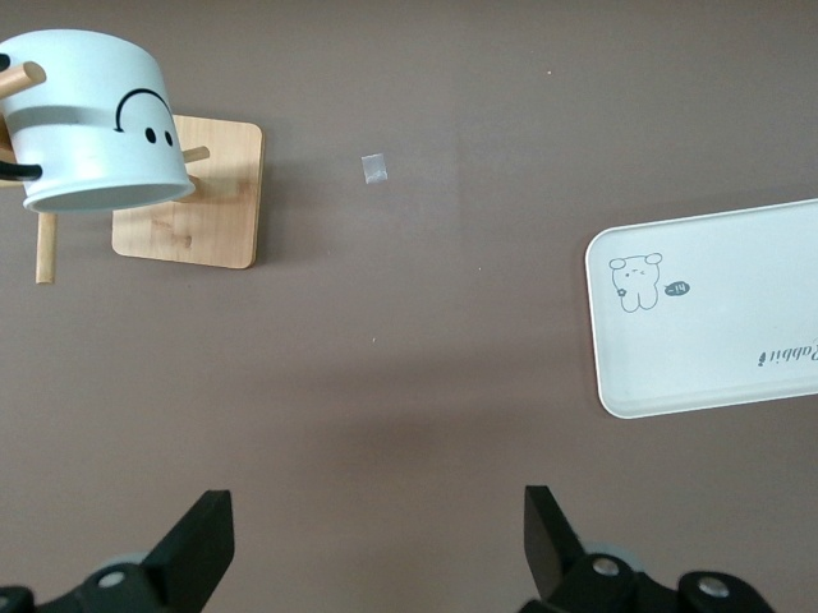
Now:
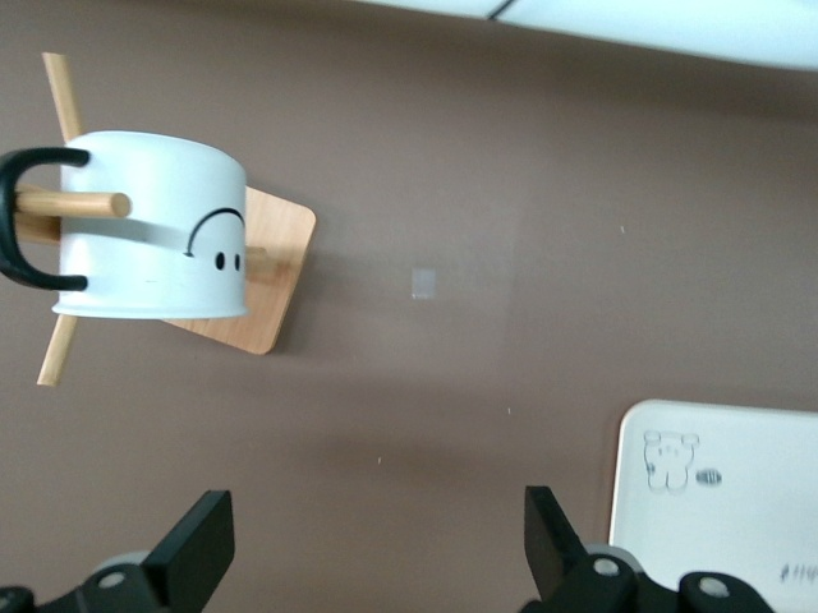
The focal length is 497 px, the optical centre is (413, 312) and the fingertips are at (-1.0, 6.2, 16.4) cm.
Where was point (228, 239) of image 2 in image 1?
[152, 117]
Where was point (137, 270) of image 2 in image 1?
[78, 149]
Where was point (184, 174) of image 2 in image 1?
[95, 60]
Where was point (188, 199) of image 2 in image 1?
[105, 83]
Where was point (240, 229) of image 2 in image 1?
[163, 110]
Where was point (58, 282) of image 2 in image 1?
[17, 169]
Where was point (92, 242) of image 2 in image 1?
[35, 133]
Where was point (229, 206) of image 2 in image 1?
[145, 87]
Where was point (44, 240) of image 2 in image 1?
[1, 152]
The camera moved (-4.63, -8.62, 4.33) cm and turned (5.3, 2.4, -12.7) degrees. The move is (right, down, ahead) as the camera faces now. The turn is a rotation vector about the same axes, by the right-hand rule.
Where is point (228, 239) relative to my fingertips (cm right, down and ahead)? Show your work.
In image 1: (152, 117)
Lens distortion: small
Without the rotation = (152, 117) rotated by (-5.3, -2.4, 12.7) degrees = (179, 111)
Parallax in y = 111 − 239 = -128 px
Pixels from centre = 111 − 312 = -201 px
Depth = (focal length × move down − pixels from centre × move ahead) ÷ parallax = (497 × (-8.62) − (-201) × 4.33) ÷ (-128) = (-4284.14 − (-870.33)) ÷ (-128) = -3413.81 ÷ (-128) = 26.7 cm
Right of the camera = (x − centre x) × depth ÷ focal length = (228 − 413) × 26.7 ÷ 497 = -9.9 cm
Down from the camera = (y − centre y) × depth ÷ focal length = (239 − 312) × 26.7 ÷ 497 = -3.9 cm
Offset = (right, down, depth) − fingertips = (-9.9, -3.9, 26.7) − (-1.0, 6.2, 16.4) = (-8.9, -10.1, 10.3) cm
Between the fingers? no
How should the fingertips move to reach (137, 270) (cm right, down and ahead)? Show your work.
In image 1: (78, 149)
Lens distortion: small
Without the rotation = (78, 149) rotated by (-5.3, -2.4, 12.7) degrees = (98, 124)
Parallax in y = 124 − 270 = -146 px
Pixels from centre = 124 − 312 = -188 px
Depth = (focal length × move down − pixels from centre × move ahead) ÷ parallax = (497 × (-8.62) − (-188) × 4.33) ÷ (-146) = (-4284.14 − (-814.04)) ÷ (-146) = -3470.1 ÷ (-146) = 23.8 cm
Right of the camera = (x − centre x) × depth ÷ focal length = (137 − 413) × 23.8 ÷ 497 = -13.2 cm
Down from the camera = (y − centre y) × depth ÷ focal length = (270 − 312) × 23.8 ÷ 497 = -2.0 cm
Offset = (right, down, depth) − fingertips = (-13.2, -2.0, 23.8) − (-1.0, 6.2, 16.4) = (-12.2, -8.2, 7.4) cm
Between the fingers? no
